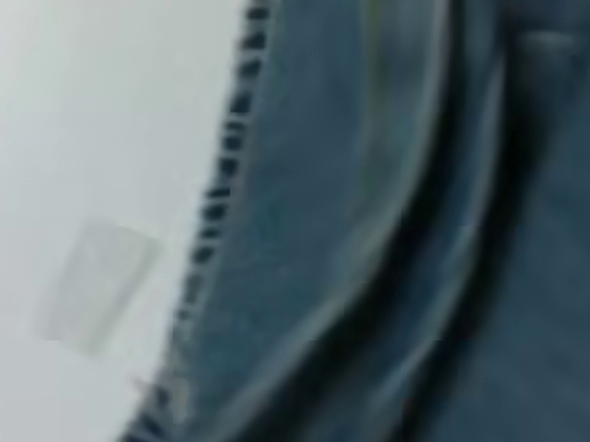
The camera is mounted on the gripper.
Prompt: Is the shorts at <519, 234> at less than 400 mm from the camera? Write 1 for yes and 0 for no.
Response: 1

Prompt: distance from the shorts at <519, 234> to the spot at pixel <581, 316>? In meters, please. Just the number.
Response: 0.018

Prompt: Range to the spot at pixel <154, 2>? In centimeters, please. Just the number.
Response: 22.8

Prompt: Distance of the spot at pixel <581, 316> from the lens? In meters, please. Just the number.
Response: 0.194

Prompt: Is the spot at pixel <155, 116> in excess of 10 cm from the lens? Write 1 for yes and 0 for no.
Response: 1

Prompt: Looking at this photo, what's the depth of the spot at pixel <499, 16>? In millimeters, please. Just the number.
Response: 201

